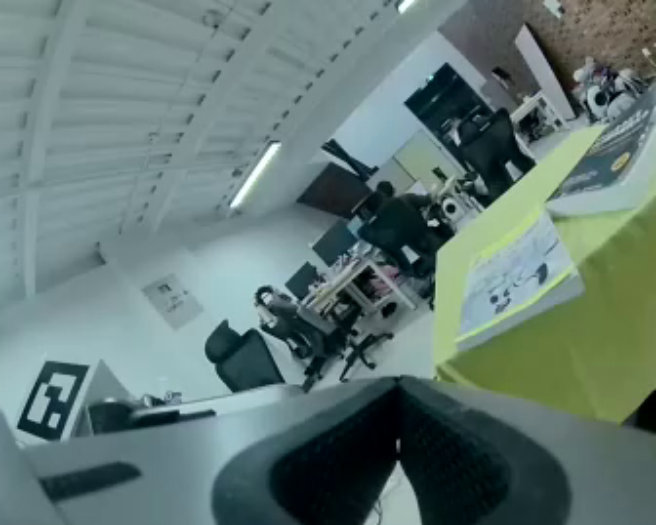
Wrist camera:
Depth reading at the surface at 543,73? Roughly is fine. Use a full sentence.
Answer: The surface at 543,73 lies at roughly 348 cm from the camera.
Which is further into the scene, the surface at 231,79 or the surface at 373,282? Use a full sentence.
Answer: Given the surface at 231,79 and the surface at 373,282, the farther one from the lens is the surface at 373,282.
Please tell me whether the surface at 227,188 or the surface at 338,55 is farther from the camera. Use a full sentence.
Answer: Of the surface at 227,188 and the surface at 338,55, the one sitting further away is the surface at 227,188.
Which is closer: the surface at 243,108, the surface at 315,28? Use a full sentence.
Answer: The surface at 243,108 and the surface at 315,28 differ in depth, and the closer of them is the surface at 315,28.
